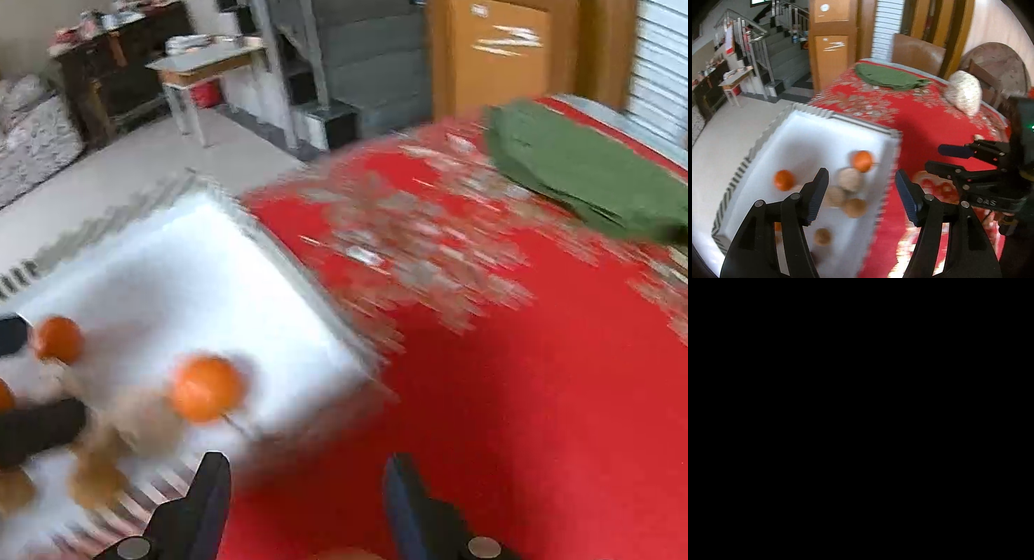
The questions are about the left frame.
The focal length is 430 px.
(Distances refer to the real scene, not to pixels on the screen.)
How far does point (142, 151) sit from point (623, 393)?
2.863 metres

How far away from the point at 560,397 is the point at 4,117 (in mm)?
3801

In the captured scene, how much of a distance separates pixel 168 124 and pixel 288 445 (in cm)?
311.8

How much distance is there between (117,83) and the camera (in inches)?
102.03

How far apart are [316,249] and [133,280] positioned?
0.416 ft

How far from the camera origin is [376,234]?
28.1cm

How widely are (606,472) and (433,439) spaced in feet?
0.274

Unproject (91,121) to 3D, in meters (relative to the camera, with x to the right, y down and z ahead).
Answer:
(-1.805, -1.264, 2.663)

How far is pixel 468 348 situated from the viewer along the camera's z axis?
20.9 cm

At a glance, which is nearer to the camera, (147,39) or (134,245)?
(134,245)

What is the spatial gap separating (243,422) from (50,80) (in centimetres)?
394.2

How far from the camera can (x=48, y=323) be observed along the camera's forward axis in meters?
0.215

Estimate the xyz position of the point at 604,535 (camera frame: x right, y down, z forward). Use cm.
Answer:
(11.3, 9.8, 13.2)

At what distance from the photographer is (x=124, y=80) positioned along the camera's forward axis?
8.543ft

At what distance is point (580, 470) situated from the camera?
0.155 metres

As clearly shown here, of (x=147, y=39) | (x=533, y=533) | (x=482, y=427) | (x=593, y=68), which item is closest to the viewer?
(x=533, y=533)

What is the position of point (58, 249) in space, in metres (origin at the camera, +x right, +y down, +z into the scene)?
(-0.205, -0.030, 0.266)

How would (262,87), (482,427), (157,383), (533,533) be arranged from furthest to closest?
(262,87) → (157,383) → (482,427) → (533,533)

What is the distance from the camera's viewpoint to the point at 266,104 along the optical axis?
7.519ft

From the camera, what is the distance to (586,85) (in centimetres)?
77.9

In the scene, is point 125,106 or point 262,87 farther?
point 125,106

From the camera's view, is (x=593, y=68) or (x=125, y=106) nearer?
(x=593, y=68)

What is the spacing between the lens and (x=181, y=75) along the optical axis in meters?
1.960
